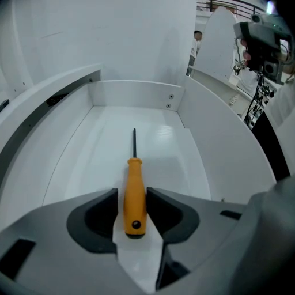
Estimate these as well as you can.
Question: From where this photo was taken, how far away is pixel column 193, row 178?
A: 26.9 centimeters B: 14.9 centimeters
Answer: B

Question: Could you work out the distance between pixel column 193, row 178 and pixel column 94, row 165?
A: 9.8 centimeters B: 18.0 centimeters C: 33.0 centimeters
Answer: B

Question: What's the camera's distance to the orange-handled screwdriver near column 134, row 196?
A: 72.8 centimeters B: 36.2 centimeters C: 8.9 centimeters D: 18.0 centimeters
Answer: C

